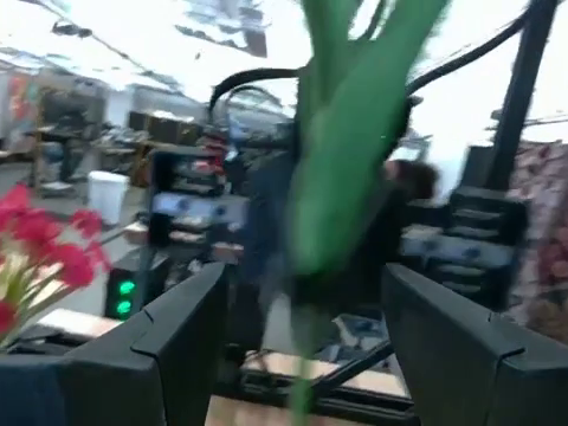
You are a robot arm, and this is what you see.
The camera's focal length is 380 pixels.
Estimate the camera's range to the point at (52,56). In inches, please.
Around 178.6 inches.
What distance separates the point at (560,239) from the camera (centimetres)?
Around 253.7 centimetres.
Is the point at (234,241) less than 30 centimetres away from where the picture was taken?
Yes.
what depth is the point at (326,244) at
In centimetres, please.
Around 11.3 centimetres.
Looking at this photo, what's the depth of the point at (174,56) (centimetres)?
Around 472.0 centimetres.
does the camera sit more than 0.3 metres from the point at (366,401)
Yes.
